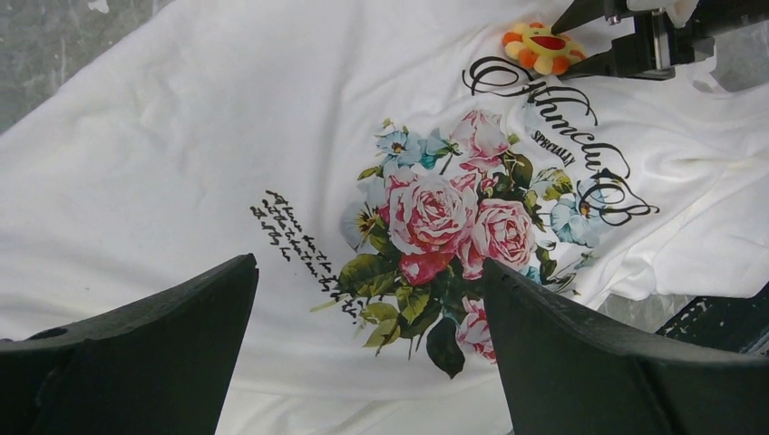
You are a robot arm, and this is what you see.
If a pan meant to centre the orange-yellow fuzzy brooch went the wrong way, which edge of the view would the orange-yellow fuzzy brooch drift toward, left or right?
right
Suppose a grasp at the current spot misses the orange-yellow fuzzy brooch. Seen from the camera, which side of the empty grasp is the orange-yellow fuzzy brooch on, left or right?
right
